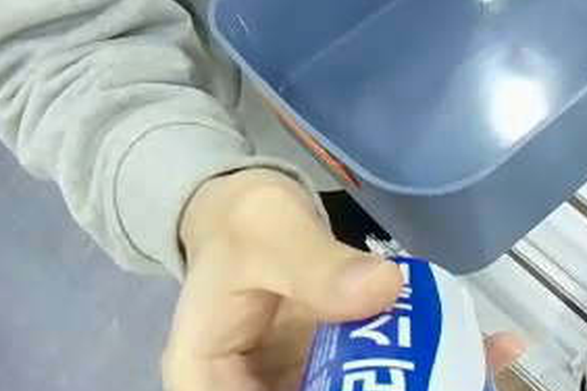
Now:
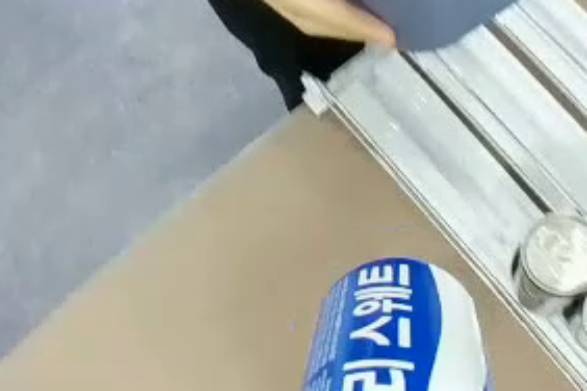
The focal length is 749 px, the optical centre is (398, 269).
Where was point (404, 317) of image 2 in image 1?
moved
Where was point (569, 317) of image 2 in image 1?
out of view
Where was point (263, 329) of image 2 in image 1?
out of view
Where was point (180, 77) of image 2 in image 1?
hidden
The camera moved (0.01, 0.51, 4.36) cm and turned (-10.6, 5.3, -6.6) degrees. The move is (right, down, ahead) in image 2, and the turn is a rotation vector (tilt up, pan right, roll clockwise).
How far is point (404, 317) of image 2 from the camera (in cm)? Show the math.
Same point in image 1: it moved, so can't triangulate
Estimated depth ≈ 16.9 cm
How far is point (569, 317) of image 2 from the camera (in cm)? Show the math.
Same point in image 1: out of view, so can't triangulate
Estimated depth ≈ 53.0 cm
